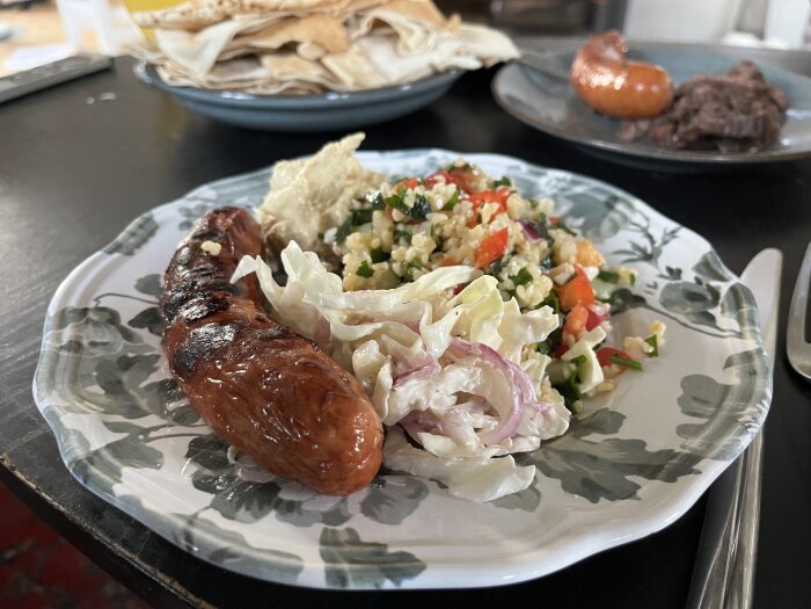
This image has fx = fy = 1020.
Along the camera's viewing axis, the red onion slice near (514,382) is 37 cm out.
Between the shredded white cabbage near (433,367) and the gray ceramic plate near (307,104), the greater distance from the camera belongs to the gray ceramic plate.
